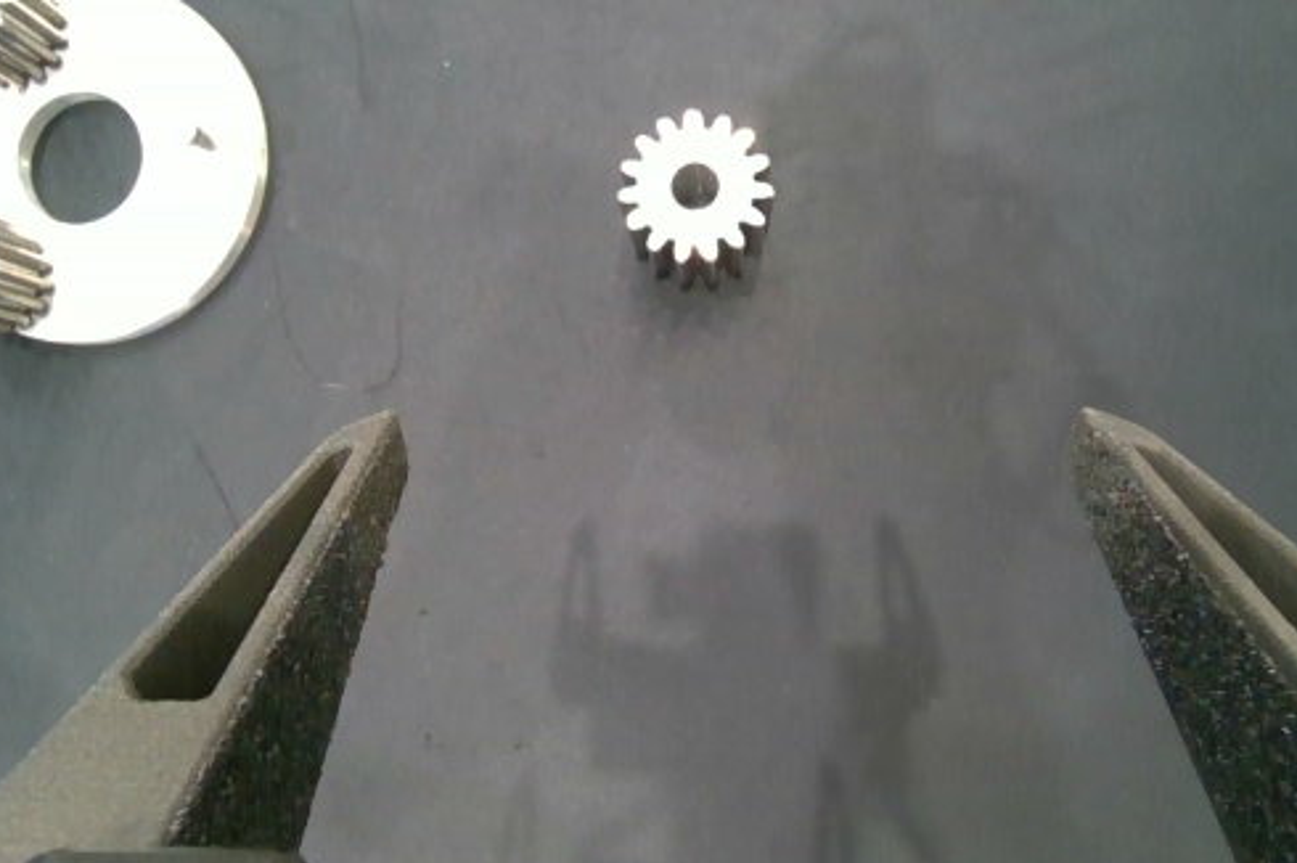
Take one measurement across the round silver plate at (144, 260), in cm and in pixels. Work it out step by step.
Real span ≈ 10.5 cm
Opposite edges: (52, 78), (161, 325)
Span in the image = √((161 - 52)² + (325 - 78)²) = 270 px
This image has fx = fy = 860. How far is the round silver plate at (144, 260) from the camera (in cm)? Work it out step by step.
Distance from the camera = focal length × real span / span in the image = 860 × 10.5 / 270 = 33.4 cm
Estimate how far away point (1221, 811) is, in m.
0.090
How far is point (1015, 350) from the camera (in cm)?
29.6
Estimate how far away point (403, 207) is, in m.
0.316
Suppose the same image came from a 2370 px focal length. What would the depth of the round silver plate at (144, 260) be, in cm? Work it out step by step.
Distance from the camera = focal length × real span / span in the image = 2370 × 10.5 / 270 = 92.2 cm
